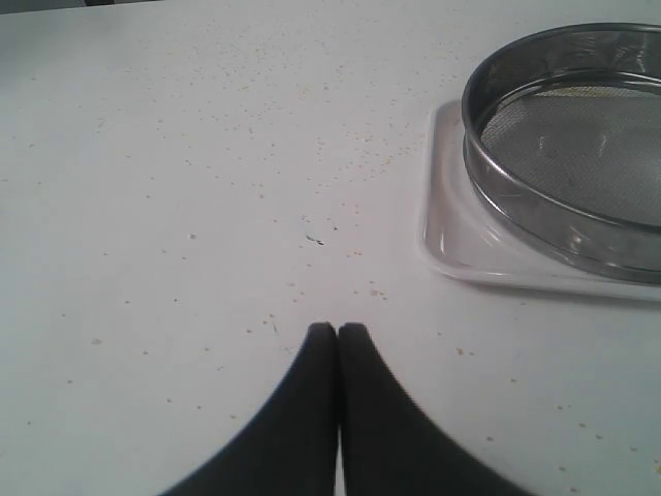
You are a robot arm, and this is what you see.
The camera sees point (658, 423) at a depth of 9.1 inches.
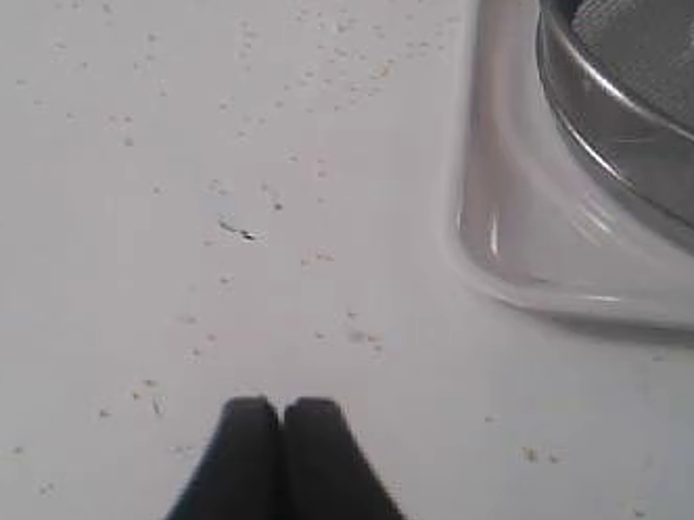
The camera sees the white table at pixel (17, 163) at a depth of 14.0 inches.
